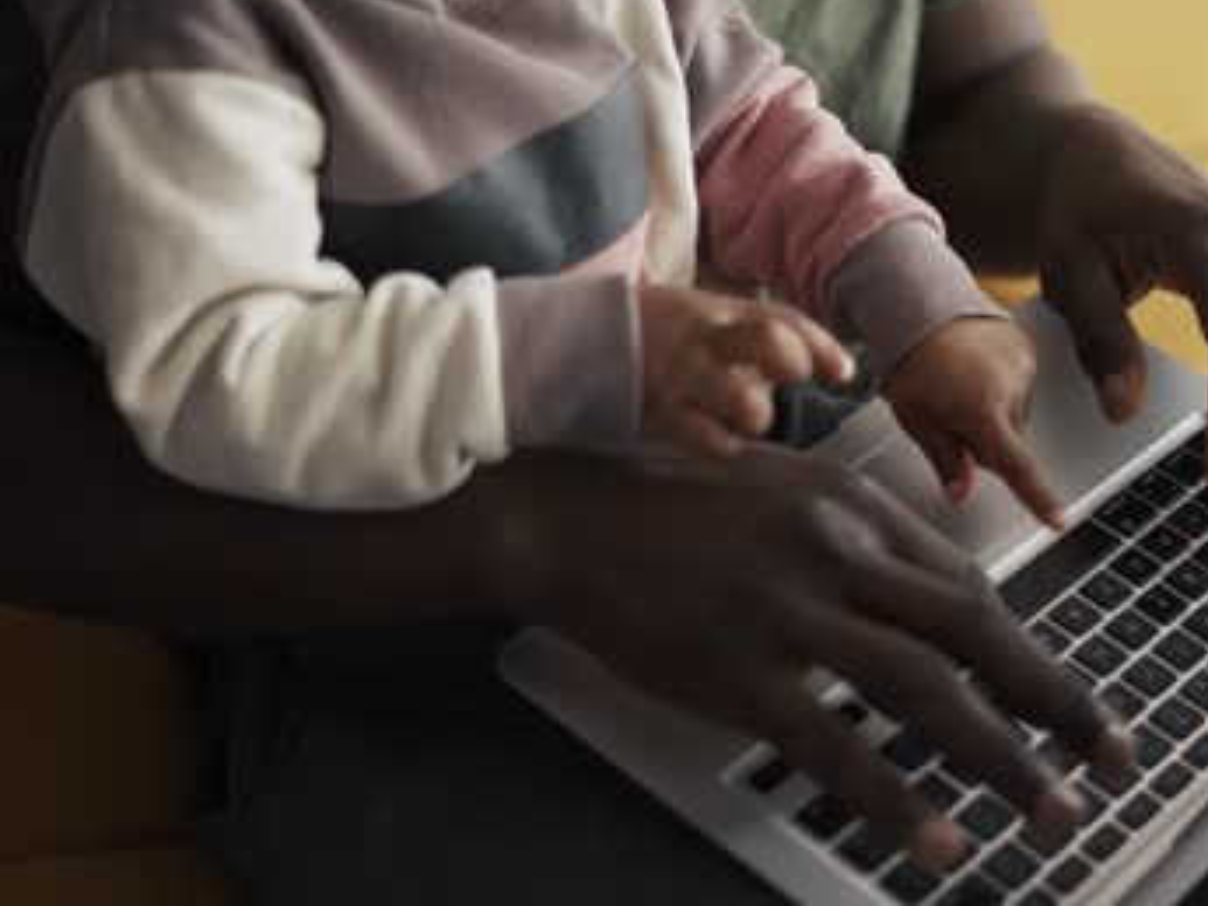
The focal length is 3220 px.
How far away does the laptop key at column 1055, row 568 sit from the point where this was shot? 1.16 meters.
